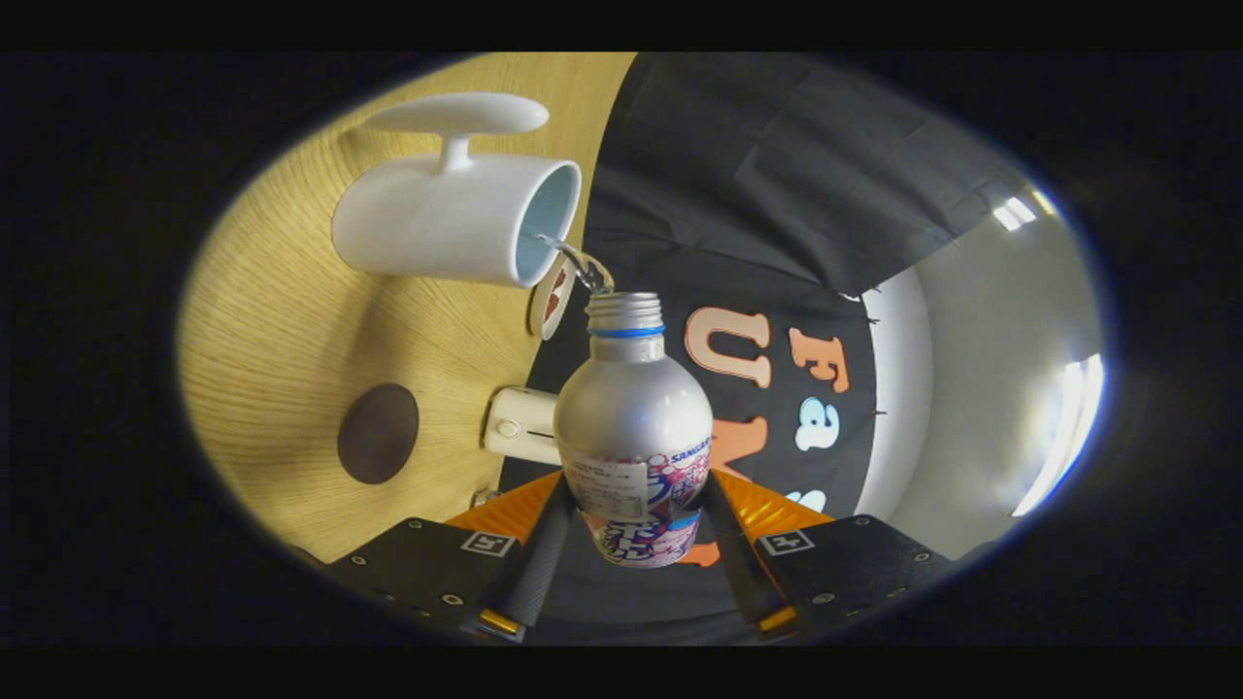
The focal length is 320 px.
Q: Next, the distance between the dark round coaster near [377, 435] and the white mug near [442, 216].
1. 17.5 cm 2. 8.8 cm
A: 1. 17.5 cm
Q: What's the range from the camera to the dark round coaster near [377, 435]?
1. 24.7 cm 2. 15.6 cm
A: 2. 15.6 cm
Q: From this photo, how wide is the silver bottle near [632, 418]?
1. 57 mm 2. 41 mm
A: 1. 57 mm
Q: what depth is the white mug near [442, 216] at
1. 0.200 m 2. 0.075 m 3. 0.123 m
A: 2. 0.075 m
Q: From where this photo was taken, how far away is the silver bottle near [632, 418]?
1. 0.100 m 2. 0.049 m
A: 1. 0.100 m
